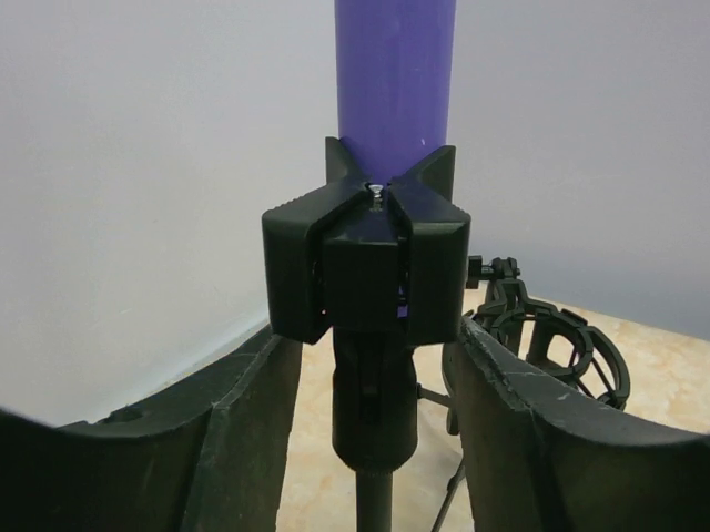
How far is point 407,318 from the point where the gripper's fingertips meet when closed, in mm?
55

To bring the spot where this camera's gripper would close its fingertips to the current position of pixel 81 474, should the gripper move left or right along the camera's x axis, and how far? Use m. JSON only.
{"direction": "left", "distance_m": 0.032}

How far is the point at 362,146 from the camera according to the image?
0.136 meters

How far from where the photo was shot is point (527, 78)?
0.641 m

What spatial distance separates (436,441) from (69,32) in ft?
1.525

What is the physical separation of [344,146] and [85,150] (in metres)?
0.369

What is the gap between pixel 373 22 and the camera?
0.406 ft

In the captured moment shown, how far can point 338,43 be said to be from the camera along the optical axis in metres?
0.135

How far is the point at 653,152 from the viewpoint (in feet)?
1.928

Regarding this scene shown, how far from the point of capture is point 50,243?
16.40 inches

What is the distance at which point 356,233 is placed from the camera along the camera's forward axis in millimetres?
94

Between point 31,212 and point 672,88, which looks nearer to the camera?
point 31,212

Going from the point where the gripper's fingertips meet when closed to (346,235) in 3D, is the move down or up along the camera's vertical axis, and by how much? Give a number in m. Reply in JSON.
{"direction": "up", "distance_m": 0.025}

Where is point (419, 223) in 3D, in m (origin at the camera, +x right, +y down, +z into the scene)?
(0.012, -0.008, 0.087)

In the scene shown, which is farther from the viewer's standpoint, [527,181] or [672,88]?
[527,181]

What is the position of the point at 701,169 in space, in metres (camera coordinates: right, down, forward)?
(0.425, -0.119, 0.566)

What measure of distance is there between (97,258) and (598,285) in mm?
642

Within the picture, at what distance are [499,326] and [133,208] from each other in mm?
373

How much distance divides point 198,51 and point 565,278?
57.7cm

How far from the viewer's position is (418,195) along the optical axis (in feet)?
0.349

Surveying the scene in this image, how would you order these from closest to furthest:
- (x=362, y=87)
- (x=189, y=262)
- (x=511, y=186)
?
(x=362, y=87) < (x=189, y=262) < (x=511, y=186)

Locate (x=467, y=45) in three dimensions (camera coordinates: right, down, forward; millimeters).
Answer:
(160, -311, 669)

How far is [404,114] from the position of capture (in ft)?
0.428

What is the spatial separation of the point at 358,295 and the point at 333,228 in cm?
1.4

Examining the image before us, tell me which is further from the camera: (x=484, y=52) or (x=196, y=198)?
(x=484, y=52)

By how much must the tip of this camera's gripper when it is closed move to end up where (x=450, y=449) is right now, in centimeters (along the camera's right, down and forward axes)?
(8.1, 14.6, 27.8)

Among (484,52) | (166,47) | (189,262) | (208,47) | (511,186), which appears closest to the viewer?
(166,47)
